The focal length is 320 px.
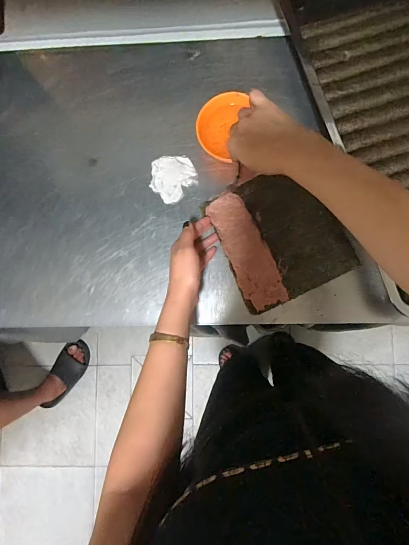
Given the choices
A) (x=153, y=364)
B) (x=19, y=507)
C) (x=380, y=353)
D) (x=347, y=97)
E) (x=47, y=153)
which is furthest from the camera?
(x=19, y=507)

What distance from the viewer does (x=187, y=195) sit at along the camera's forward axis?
1.752 ft

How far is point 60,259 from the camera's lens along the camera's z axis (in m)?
0.540

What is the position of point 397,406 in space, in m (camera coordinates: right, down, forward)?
(0.603, 0.420, 0.962)

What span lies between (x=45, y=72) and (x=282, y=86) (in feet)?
1.335

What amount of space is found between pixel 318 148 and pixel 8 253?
0.498 meters

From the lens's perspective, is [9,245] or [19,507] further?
[19,507]

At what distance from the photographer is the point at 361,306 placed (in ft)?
1.763

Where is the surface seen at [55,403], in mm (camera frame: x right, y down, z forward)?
(-602, 534, 1315)

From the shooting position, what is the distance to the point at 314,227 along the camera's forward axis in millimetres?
507

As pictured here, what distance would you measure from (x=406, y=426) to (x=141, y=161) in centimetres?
104.0

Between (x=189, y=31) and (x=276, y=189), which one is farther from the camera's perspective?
(x=189, y=31)

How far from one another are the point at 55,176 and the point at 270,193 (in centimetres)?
35.8

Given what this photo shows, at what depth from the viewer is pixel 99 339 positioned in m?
1.342

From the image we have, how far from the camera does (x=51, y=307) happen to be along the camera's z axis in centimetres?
52.9

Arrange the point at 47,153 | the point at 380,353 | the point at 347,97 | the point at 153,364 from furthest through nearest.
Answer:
the point at 380,353, the point at 47,153, the point at 347,97, the point at 153,364

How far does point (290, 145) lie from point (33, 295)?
452 mm

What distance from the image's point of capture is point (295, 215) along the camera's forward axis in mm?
513

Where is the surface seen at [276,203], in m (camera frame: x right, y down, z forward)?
(0.117, -0.111, 0.518)

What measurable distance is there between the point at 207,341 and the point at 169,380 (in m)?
0.951

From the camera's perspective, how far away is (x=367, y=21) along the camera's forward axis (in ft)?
1.717

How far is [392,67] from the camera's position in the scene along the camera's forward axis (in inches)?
19.69
